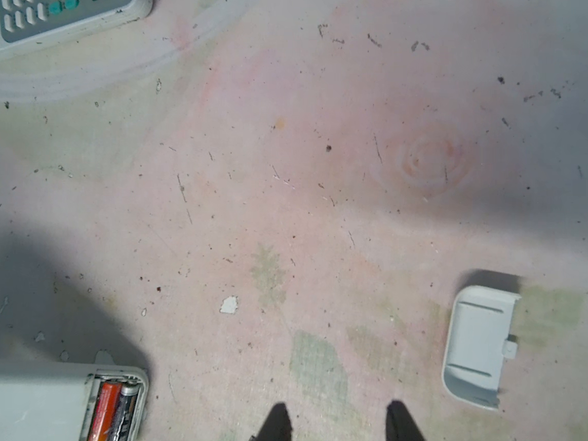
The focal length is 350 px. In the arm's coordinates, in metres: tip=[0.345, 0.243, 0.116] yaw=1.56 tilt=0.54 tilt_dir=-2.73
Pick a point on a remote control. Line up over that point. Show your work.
Remote control: pixel (8, 425)
Where the gripper would land: (373, 323)
Offset right in the image: about -0.171 m
Offset up in the image: about -0.039 m
Image right, in the arm's axes = (cos(yaw), sin(yaw)) = (cos(1.56), sin(1.56)) = (0.011, 1.000)
Image up, in the arm's axes = (-sin(yaw), cos(yaw)) = (-1.000, 0.011)
Move = offset right * image right + offset up * image up = -0.171 * (0.011, 1.000) + (-0.039) * (-1.000, 0.011) = (0.037, -0.171) m
Target = tip + move = (0.345, 0.243) + (0.037, -0.171) = (0.382, 0.072) m
Length of the move = sqrt(0.037^2 + (-0.171)^2) = 0.175 m
Already lined up (within 0.02 m)? 0.175 >= 0.02, so no
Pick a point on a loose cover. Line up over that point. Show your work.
Loose cover: pixel (480, 345)
Where the gripper would land: (373, 323)
Offset right in the image: about 0.055 m
Offset up in the image: about -0.007 m
Image right, in the arm's axes = (cos(yaw), sin(yaw)) = (cos(1.56), sin(1.56)) = (0.011, 1.000)
Image up, in the arm's axes = (-sin(yaw), cos(yaw)) = (-1.000, 0.011)
Move = offset right * image right + offset up * image up = 0.055 * (0.011, 1.000) + (-0.007) * (-1.000, 0.011) = (0.008, 0.055) m
Target = tip + move = (0.345, 0.243) + (0.008, 0.055) = (0.353, 0.298) m
Length of the move = sqrt(0.008^2 + 0.055^2) = 0.056 m
Already lined up (within 0.02 m)? 0.056 >= 0.02, so no
